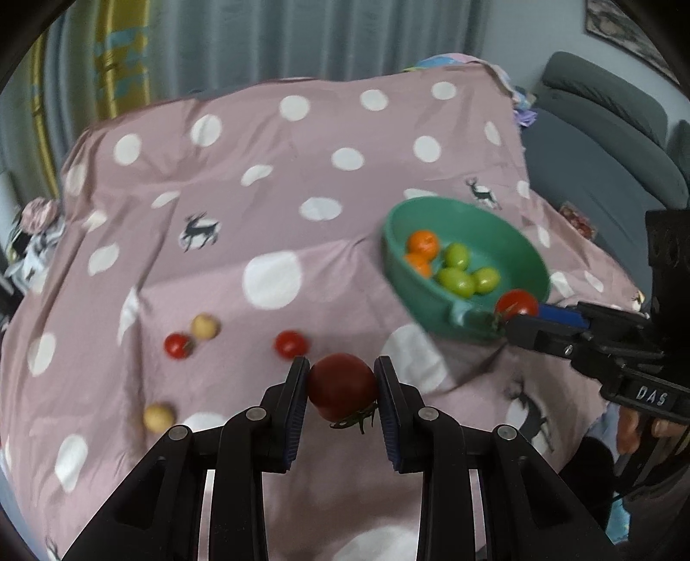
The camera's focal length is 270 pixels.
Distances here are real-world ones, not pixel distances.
The estimated distance from point (394,521) to point (400,148) is 65.7 centimeters.
The camera is separated from point (290,423) by 7.7 centimeters.
Checking point (450,346) against point (394,521), the one with less depth is point (394,521).
From the camera's viewpoint, the closer of point (276,257) and point (287,355) is point (287,355).
From the lens, point (209,255) is about 32.3 centimeters away.
The actual distance between point (276,257) and point (287,355) is close to 11.8 centimeters.
